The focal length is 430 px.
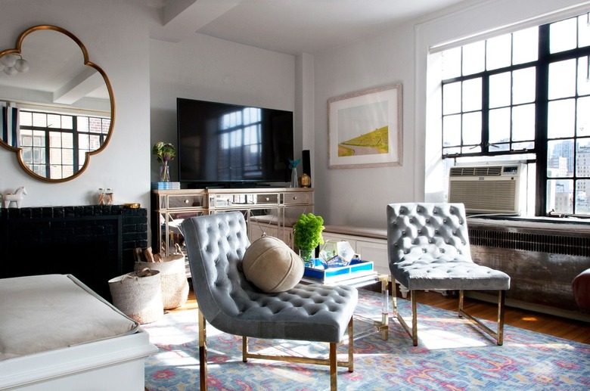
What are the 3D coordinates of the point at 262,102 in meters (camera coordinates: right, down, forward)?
(-0.36, -1.06, 4.89)

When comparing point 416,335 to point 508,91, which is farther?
point 508,91

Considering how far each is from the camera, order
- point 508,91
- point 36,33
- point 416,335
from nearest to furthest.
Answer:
point 416,335
point 36,33
point 508,91

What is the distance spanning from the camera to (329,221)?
198 inches

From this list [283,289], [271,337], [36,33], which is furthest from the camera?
[36,33]

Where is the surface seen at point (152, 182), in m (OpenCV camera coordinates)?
(-1.25, -0.11, 3.78)

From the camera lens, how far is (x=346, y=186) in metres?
4.76

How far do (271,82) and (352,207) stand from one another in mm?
1714

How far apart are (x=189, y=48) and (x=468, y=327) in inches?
139

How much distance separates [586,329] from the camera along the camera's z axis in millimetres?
2801

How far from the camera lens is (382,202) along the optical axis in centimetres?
438

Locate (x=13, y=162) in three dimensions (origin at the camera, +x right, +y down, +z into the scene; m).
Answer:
(-1.99, -0.24, 3.05)

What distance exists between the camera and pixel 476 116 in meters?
3.88

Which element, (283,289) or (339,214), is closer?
(283,289)

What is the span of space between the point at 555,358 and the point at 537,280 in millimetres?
912

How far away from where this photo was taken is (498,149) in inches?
147

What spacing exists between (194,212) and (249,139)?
1013mm

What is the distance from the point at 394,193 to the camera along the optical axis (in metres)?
4.26

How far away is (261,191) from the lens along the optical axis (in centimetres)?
427

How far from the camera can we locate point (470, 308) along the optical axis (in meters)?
3.28

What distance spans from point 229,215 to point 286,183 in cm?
267

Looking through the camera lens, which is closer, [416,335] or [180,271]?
[416,335]

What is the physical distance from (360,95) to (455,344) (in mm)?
2798
